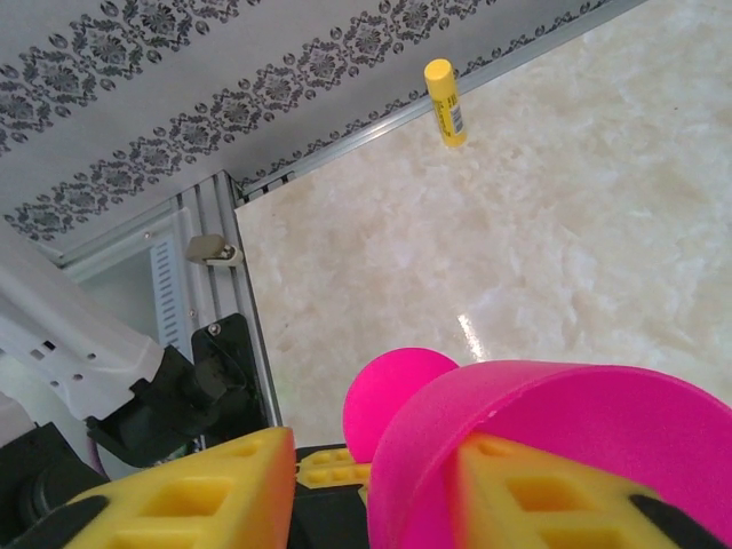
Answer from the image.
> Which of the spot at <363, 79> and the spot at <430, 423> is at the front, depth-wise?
spot at <430, 423>
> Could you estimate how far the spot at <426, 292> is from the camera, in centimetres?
45.6
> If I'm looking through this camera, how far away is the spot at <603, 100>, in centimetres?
47.0
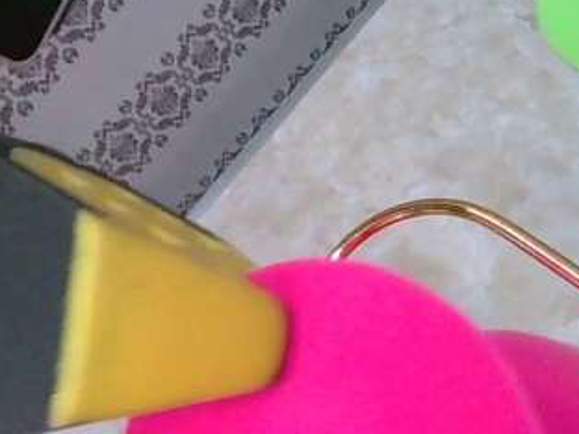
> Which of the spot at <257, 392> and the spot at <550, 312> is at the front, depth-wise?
spot at <257, 392>
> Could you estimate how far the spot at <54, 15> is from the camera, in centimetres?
16.5
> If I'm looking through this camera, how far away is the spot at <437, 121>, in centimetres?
61.9
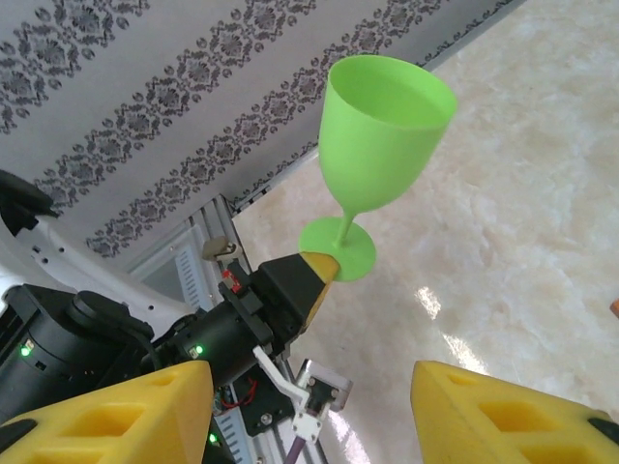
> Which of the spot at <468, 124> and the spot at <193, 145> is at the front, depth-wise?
spot at <468, 124>
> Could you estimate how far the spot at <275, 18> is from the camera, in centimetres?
53.2
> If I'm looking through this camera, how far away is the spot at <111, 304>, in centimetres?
25.4
